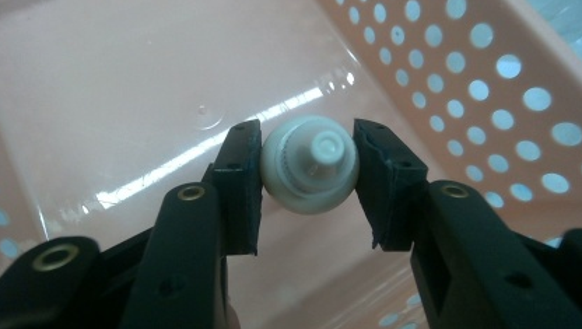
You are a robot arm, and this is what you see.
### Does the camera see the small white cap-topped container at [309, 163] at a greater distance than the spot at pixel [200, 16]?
nope

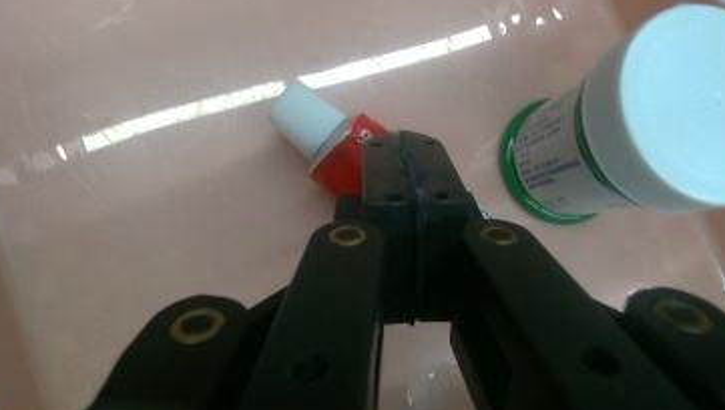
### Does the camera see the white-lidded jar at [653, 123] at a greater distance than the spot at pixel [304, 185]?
nope

